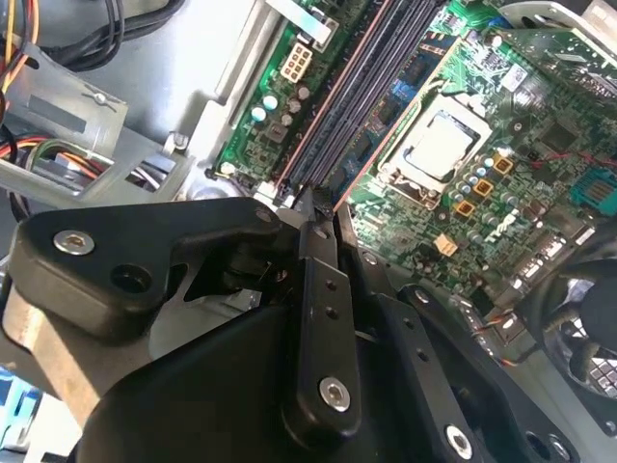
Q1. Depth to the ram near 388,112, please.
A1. It's 152 millimetres away.

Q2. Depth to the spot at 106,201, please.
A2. It's 172 millimetres away.

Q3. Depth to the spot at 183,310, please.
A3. It's 94 millimetres away.

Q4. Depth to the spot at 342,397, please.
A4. It's 63 millimetres away.

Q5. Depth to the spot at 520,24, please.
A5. It's 191 millimetres away.

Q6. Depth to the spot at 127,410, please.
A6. It's 52 millimetres away.

